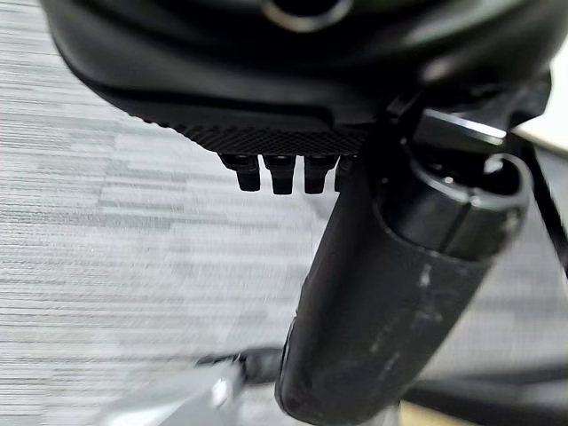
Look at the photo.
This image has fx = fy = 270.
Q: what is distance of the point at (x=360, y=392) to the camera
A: 0.073 m
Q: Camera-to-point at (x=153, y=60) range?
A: 0.055 m
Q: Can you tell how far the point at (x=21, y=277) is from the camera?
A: 0.515 m
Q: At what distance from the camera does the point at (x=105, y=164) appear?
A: 0.639 m
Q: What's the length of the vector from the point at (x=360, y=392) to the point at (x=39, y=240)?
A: 0.727 m
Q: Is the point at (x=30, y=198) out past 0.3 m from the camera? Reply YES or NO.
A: YES
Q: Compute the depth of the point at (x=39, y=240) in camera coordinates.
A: 0.547 m
